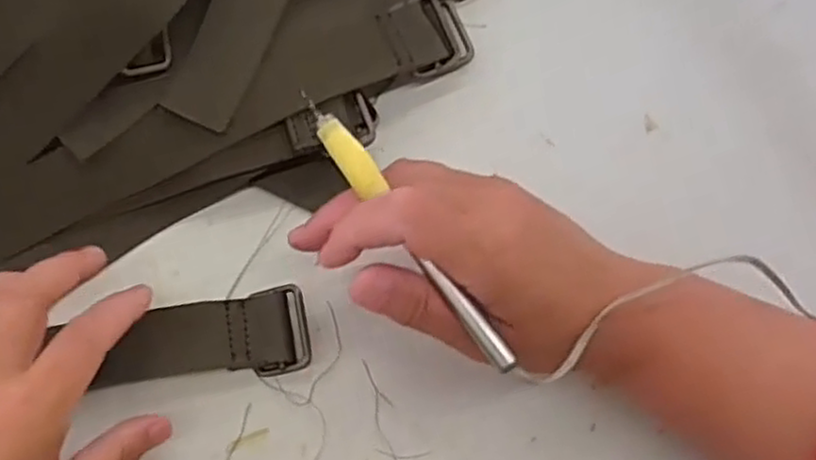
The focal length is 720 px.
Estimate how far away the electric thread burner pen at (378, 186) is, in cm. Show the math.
Edges: (312, 106), (505, 373)
Actual span across the line of sight ≈ 13.0 cm
Apparent span = √((505 − 312)² + (373 − 106)²) = 329 px
Depth = focal length × actual span / apparent span = 720 × 13.0 / 329 = 28.4 cm
